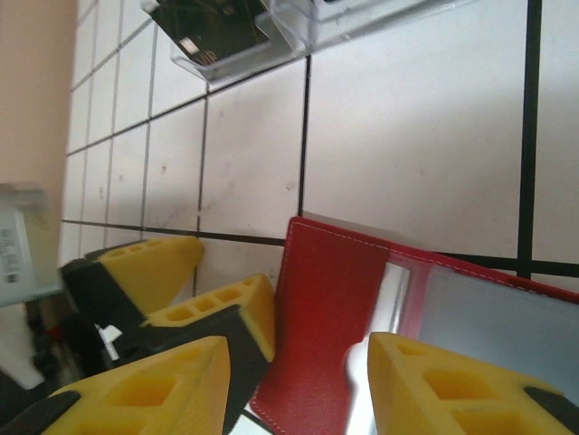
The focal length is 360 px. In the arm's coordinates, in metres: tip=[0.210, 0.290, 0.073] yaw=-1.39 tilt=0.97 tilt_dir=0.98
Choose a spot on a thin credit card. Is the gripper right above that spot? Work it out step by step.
Thin credit card: pixel (212, 31)
Going straight down, the gripper lands at: (415, 326)
Error right in the picture ≈ -0.094 m
Error up in the picture ≈ 0.159 m
Picture right, in the arm's axes = (cos(yaw), sin(yaw)) = (cos(-1.39), sin(-1.39)) = (0.180, -0.984)
Picture up, in the arm's axes = (-sin(yaw), cos(yaw)) = (0.984, 0.180)
Move = error right × picture right + error up × picture up = -0.094 × (0.180, -0.984) + 0.159 × (0.984, 0.180) = (0.140, 0.121) m
New position = tip + move = (0.210, 0.290) + (0.140, 0.121) = (0.350, 0.411) m
Length of the move = √(0.140² + 0.121²) = 0.185 m
Lined up (within 0.02 m)? 0.185 ≥ 0.02, so no
